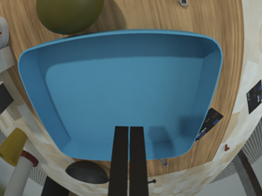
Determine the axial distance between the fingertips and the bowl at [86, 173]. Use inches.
2.6in

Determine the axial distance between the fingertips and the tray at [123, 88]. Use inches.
3.2in

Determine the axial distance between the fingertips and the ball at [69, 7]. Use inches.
0.9in

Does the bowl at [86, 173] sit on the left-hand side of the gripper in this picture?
yes

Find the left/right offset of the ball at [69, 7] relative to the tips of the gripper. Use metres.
left 0.043m

